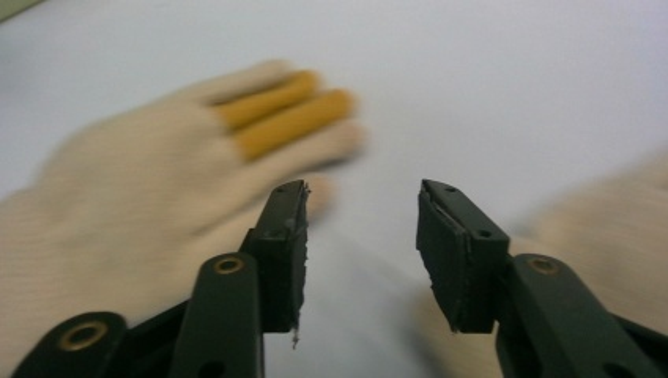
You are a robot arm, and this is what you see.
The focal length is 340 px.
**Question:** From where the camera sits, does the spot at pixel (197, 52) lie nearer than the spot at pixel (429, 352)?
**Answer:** Nope

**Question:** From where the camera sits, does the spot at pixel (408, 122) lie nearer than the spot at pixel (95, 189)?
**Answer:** Nope

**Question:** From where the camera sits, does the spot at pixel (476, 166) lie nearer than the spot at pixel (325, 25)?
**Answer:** Yep

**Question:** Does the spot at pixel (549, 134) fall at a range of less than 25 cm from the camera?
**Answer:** Yep

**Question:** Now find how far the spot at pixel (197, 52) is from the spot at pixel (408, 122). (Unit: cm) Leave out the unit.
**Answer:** 15.1

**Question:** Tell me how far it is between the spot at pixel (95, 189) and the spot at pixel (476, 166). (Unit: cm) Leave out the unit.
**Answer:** 17.3

